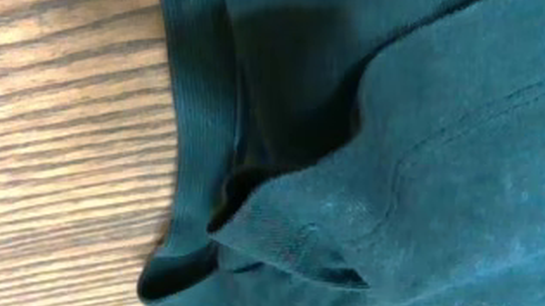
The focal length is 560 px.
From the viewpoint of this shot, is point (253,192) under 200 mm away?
Yes
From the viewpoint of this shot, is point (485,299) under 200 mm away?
Yes
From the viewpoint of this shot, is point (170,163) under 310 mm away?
Yes
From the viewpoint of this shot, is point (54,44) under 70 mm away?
No
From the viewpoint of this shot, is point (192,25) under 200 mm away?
Yes
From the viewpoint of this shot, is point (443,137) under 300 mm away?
Yes
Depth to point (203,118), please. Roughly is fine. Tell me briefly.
It's roughly 133 mm from the lens.
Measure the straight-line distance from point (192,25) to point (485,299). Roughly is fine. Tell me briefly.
Approximately 115 mm.
